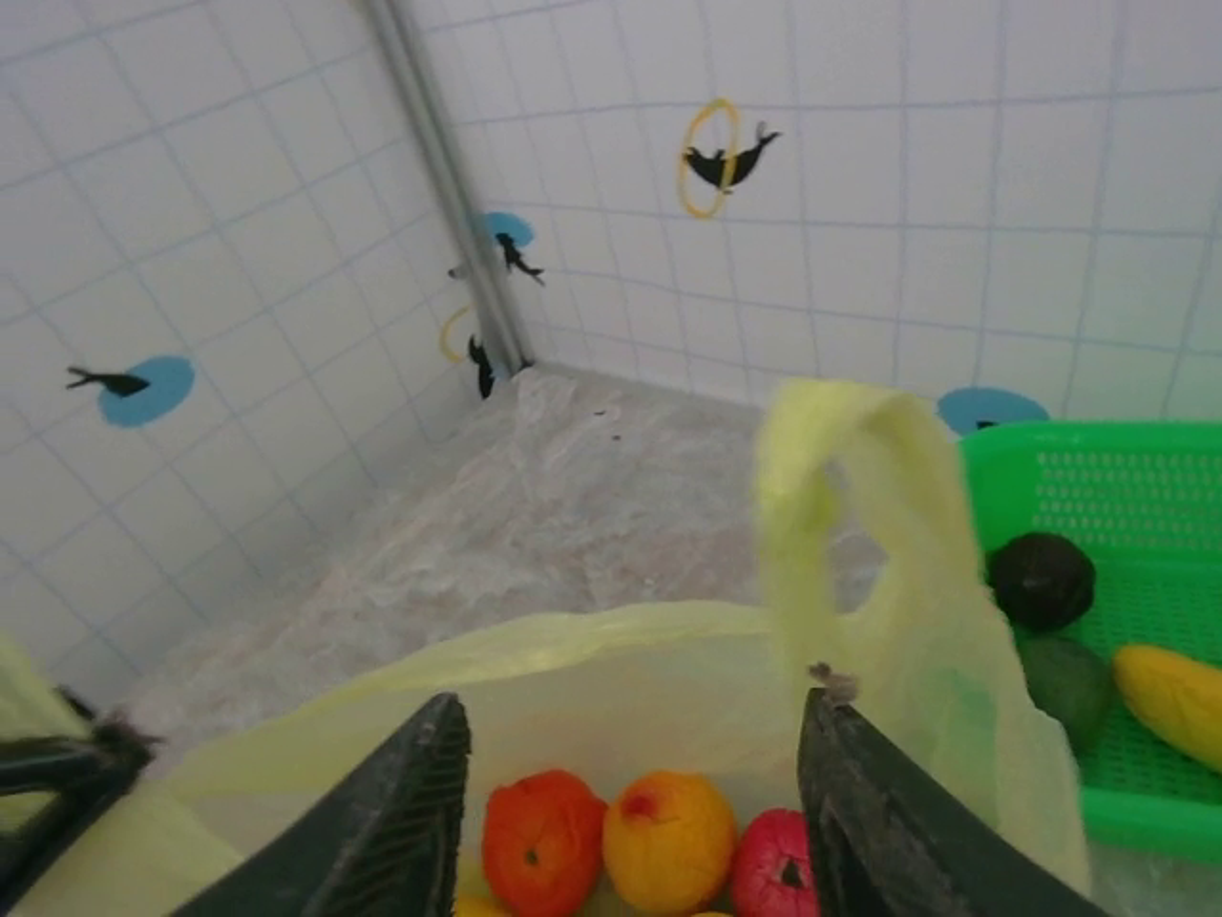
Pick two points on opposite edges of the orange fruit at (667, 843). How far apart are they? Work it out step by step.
Real size ~ 6.7 cm
Edges: (604, 843), (734, 843)
Size in pixels = 734 - 604 = 130 px
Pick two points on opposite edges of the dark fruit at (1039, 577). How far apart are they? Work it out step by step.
Real size ~ 5.7 cm
Edges: (1015, 540), (1070, 622)
Size in pixels = sqrt((1070 - 1015)**2 + (622 - 540)**2) = 99 px
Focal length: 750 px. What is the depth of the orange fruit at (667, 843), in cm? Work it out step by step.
Depth = focal length * real size / size in pixels = 750 * 6.7 / 130 = 38.7 cm
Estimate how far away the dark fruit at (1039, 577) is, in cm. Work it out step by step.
Depth = focal length * real size / size in pixels = 750 * 5.7 / 99 = 43.2 cm
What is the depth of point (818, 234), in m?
0.61
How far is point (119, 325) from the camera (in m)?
0.63
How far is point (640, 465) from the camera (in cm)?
71.8
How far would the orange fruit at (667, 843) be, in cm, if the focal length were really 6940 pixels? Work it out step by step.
Depth = focal length * real size / size in pixels = 6940 * 6.7 / 130 = 357.7 cm
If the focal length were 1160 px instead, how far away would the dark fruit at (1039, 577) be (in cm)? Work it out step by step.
Depth = focal length * real size / size in pixels = 1160 * 5.7 / 99 = 66.8 cm
